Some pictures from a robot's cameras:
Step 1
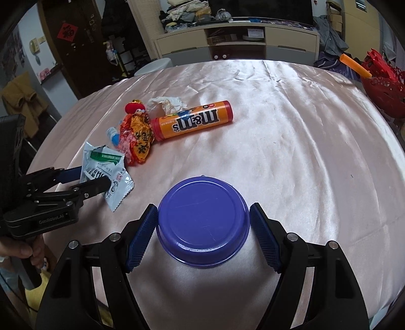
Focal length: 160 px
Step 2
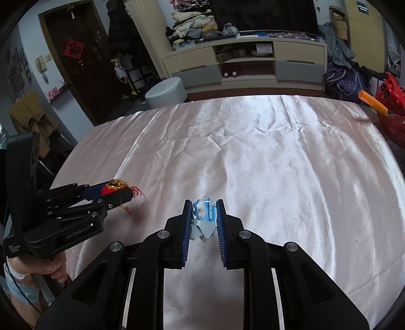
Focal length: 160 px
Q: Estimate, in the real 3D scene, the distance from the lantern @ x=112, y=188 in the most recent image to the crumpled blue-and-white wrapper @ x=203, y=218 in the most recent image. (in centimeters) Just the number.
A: 12.8
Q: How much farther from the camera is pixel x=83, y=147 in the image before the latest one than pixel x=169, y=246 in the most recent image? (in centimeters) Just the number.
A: 16.8
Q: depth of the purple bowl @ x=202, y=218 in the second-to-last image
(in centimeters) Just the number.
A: 10.4
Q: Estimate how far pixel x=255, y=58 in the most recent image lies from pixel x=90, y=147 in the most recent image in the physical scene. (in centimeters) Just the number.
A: 137.7
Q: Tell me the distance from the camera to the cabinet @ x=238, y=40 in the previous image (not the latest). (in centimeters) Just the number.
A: 105.2
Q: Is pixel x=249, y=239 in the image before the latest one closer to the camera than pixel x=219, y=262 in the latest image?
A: Yes.
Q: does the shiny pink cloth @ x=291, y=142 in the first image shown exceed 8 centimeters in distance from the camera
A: Yes.
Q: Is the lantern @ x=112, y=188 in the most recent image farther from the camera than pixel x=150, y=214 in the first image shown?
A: Yes.
